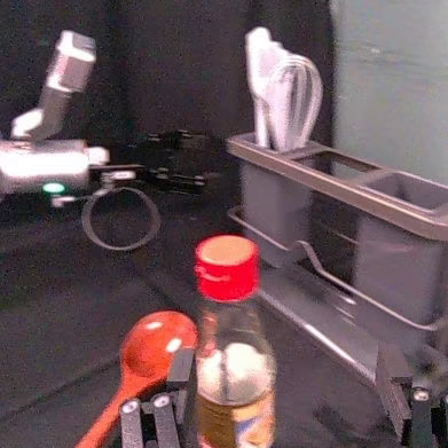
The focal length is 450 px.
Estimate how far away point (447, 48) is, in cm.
83.6
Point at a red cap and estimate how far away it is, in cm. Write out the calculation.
Pixel: (227, 259)
Endpoints: (226, 235), (226, 300)
Size in pixels = 300 - 235 = 65 px
Real size ≈ 3.4 cm
Distance = focal length * real size / size in pixels = 450 * 3.4 / 65 = 23.5 cm
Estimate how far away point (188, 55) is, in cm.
96.8
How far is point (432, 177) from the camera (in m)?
0.930
